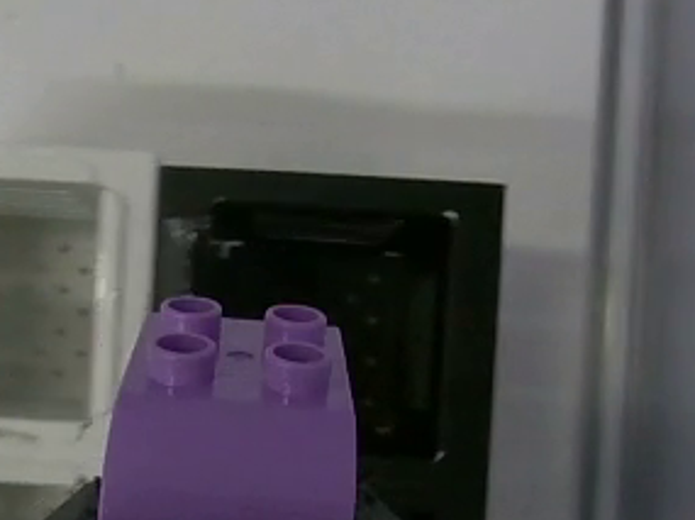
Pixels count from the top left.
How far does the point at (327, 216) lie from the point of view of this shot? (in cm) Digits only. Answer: 30.6
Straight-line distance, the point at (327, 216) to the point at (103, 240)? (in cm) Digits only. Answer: 7.0
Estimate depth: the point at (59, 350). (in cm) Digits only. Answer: 38.8
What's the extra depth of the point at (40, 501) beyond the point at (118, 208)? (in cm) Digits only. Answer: 9.3
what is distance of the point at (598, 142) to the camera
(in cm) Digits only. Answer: 44.7
